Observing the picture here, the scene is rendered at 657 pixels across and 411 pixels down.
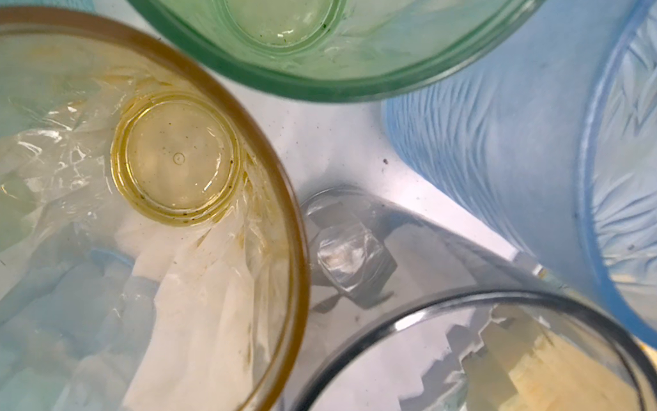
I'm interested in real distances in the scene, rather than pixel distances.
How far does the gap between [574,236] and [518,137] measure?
0.022m

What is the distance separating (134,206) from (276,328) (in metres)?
0.145

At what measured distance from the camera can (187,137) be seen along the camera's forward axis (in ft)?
0.640

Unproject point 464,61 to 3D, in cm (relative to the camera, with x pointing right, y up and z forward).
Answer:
(2.1, 2.1, 7.1)

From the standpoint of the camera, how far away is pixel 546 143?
8.4 centimetres

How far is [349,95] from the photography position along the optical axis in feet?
0.224

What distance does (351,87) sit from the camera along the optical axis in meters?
0.068

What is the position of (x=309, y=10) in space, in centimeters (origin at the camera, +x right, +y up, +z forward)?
(-1.0, 8.2, 19.3)

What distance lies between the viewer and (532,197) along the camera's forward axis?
3.54 inches

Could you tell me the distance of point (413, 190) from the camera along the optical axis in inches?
8.80

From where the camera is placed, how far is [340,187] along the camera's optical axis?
0.216m

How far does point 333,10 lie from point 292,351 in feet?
0.524

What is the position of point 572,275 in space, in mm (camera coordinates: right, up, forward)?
(45, -12, 89)

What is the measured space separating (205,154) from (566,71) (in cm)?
15.4

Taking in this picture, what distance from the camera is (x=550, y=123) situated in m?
0.083

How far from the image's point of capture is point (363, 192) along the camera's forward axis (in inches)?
8.59
